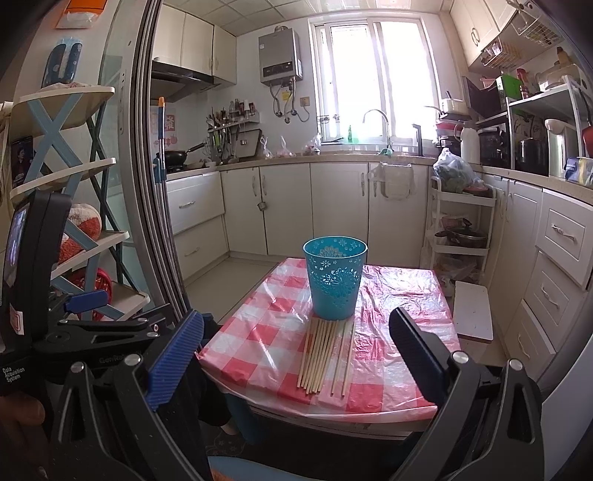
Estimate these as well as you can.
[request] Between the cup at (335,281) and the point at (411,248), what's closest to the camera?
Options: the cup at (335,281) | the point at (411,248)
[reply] the cup at (335,281)
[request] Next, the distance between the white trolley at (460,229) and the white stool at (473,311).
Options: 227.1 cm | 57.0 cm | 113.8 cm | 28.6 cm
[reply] 57.0 cm
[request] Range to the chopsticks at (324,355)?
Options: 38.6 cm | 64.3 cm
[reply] 38.6 cm
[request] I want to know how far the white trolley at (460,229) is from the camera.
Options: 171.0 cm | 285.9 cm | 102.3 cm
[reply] 102.3 cm
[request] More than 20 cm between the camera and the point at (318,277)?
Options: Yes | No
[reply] Yes
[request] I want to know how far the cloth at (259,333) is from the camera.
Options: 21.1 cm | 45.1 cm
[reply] 45.1 cm
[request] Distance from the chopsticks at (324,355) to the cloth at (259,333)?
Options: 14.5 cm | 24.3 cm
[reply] 14.5 cm
